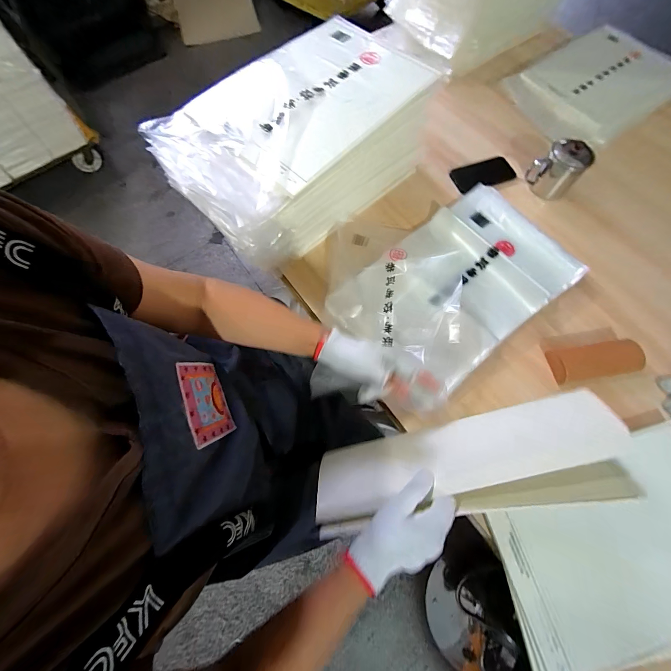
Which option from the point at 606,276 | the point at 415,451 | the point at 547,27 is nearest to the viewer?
the point at 415,451

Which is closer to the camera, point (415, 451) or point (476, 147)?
point (415, 451)

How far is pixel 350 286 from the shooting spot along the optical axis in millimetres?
620

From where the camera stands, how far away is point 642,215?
0.674m

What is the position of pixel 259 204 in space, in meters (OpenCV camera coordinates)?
(-0.113, -0.194, 0.453)

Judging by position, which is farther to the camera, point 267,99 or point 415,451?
point 267,99

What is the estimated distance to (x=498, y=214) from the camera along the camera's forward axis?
26.92 inches

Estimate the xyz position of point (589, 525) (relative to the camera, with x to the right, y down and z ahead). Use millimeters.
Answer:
(429, 321, 518)

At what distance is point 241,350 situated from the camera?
1.845ft

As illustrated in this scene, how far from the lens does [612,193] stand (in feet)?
2.297

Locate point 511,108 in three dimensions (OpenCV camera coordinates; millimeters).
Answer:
(463, -597, 804)

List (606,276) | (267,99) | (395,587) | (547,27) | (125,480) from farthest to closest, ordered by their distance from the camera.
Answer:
(395,587), (547,27), (606,276), (267,99), (125,480)

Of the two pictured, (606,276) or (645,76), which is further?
(645,76)

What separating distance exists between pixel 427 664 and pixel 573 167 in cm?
150.6

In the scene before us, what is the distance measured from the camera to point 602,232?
0.673m

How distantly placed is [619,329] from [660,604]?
44.0 cm

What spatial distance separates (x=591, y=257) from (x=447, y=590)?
1212 mm

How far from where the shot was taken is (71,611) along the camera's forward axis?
0.512 ft

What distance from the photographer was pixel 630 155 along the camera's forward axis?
28.64 inches

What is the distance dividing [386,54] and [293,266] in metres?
0.425

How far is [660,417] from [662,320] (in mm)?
200

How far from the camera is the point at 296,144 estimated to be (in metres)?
0.490

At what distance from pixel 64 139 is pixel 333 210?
5.964 feet
